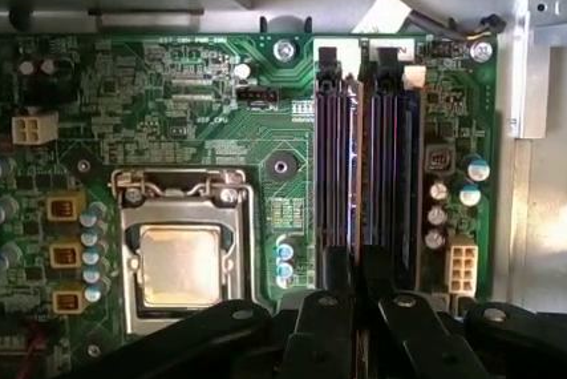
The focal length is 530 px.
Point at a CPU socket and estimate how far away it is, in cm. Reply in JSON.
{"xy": [186, 217], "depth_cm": 19.7}
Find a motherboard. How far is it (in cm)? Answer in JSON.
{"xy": [94, 189], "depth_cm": 19.9}
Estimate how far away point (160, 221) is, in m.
0.20
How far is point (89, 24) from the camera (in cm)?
19.6
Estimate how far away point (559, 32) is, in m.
0.17
